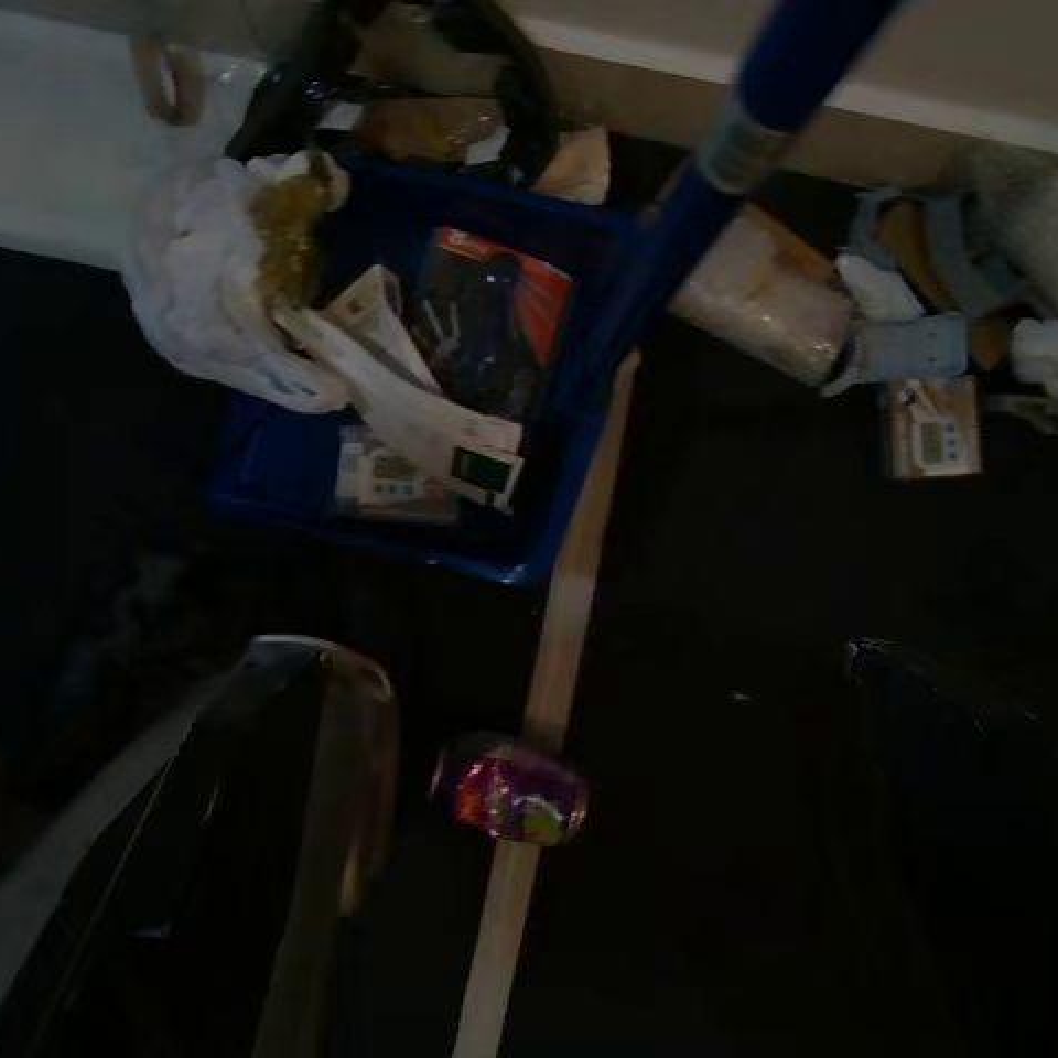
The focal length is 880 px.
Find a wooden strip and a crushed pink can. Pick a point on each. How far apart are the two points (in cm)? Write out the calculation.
Wooden strip: pixel (574, 574), depth ≈ 64.7 cm
Crushed pink can: pixel (497, 783), depth ≈ 59.5 cm
Gap across the image ≈ 15.0 cm
Depth gap = 64.7 − 59.5 = 5.2 cm
Total distance = √(gap across the image² + depth gap²) = √(15.0² + 5.2²) = 15.9 cm
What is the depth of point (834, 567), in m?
0.648
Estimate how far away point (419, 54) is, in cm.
60.4
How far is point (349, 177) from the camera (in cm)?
61.6
